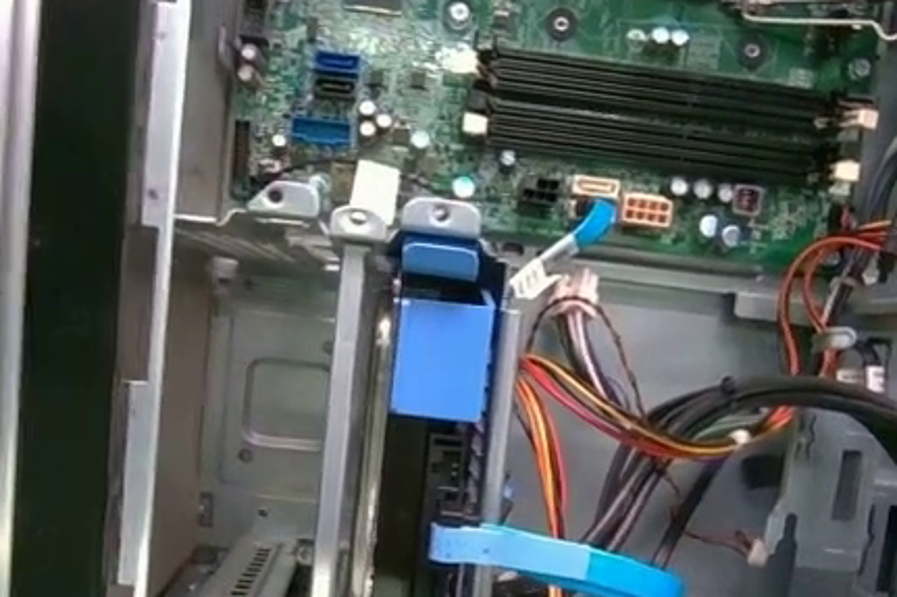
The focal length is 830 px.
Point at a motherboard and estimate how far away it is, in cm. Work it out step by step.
Location: (544, 61)
Edges: (238, 36), (864, 97)
Size in the image = √((864 − 238)² + (97 − 36)²) = 629 px
True size ≈ 23.7 cm
Depth = focal length × true size ÷ size in the image = 830 × 23.7 ÷ 629 = 31.3 cm
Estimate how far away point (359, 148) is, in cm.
31.4
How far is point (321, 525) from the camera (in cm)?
19.3
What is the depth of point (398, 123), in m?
0.313
